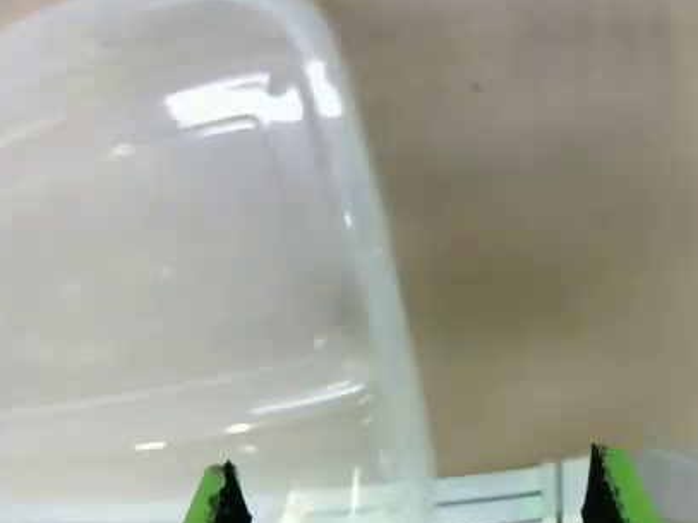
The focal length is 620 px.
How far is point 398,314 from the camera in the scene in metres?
0.27

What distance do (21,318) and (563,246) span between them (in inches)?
10.42

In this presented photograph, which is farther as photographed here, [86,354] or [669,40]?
[86,354]

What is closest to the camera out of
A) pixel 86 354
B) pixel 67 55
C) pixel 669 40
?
pixel 669 40

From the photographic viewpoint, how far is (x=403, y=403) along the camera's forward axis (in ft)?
0.93

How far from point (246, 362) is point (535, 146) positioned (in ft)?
0.53

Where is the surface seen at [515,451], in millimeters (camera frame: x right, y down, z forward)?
(81, 92, 287)

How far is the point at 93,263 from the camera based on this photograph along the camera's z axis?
0.28 meters

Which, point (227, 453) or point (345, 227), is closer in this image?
point (345, 227)

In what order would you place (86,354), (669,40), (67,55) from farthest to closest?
(86,354)
(67,55)
(669,40)

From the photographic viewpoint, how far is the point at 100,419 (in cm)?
30.5

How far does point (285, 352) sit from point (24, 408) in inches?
6.30

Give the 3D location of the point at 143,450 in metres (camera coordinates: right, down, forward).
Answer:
(-0.110, 0.097, 0.308)

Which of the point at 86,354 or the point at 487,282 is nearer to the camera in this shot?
the point at 487,282

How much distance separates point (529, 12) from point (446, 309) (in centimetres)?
13.0

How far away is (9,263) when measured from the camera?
0.927 feet

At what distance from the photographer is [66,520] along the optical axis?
13.14 inches

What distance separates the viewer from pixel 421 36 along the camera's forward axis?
9.24 inches

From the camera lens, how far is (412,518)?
0.31 metres

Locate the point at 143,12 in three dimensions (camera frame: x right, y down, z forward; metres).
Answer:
(-0.087, -0.106, 0.241)

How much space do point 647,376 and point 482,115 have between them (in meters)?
0.14

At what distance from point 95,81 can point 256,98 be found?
0.07 m

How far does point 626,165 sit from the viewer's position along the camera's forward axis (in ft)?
0.79
